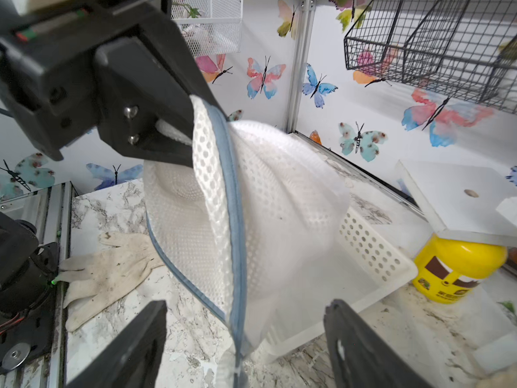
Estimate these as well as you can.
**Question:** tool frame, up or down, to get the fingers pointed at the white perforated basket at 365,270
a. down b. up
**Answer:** a.

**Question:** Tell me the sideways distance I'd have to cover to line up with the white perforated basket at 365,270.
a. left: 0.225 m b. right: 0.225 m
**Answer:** b.

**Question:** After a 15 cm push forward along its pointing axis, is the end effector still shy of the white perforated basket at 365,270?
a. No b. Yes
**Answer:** b.

